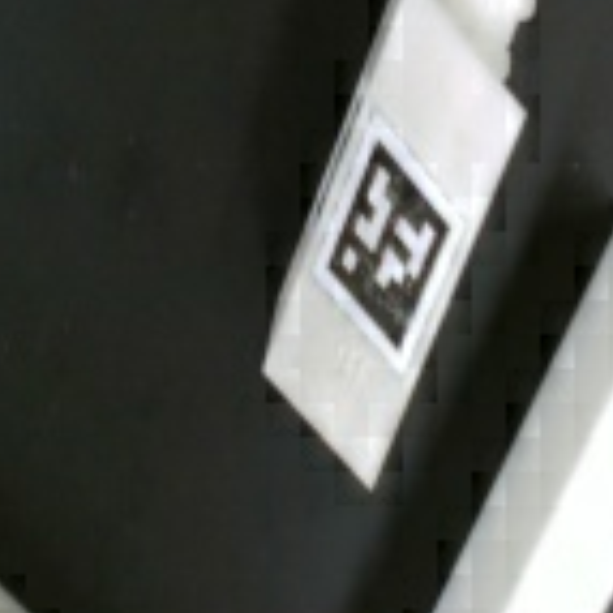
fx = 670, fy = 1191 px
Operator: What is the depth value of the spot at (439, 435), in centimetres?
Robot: 18.7 centimetres.
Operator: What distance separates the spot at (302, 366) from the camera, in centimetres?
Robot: 15.6 centimetres.
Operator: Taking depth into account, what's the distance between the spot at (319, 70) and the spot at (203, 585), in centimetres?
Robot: 8.9 centimetres.
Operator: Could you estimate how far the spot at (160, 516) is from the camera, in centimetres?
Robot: 19.6 centimetres.
